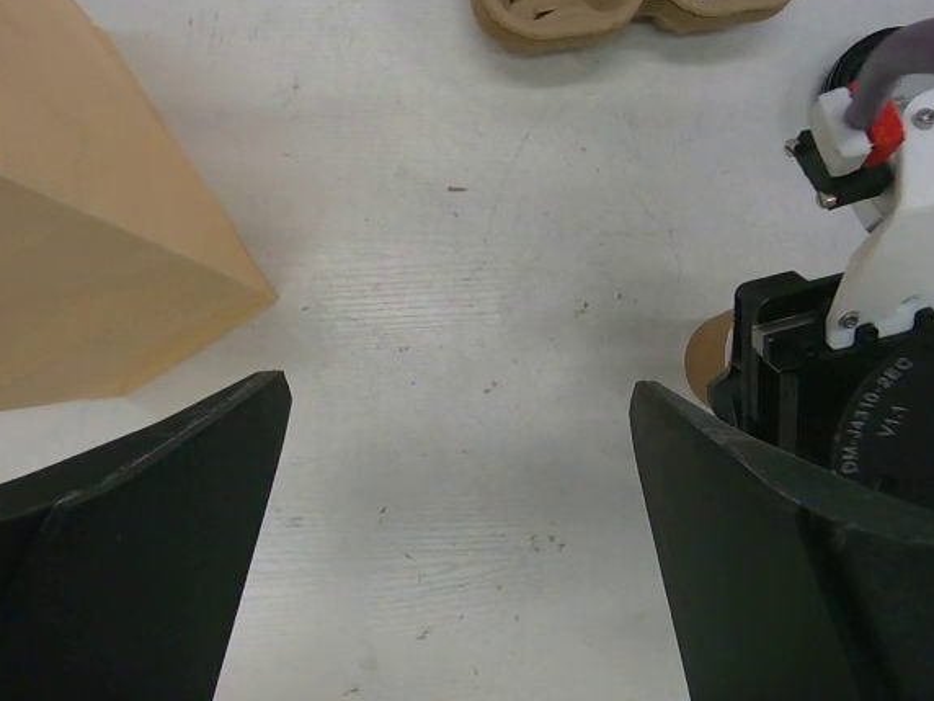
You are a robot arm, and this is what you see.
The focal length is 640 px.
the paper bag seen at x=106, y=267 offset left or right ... 12.2 centimetres to the left
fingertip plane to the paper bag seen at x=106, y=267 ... 6.6 centimetres
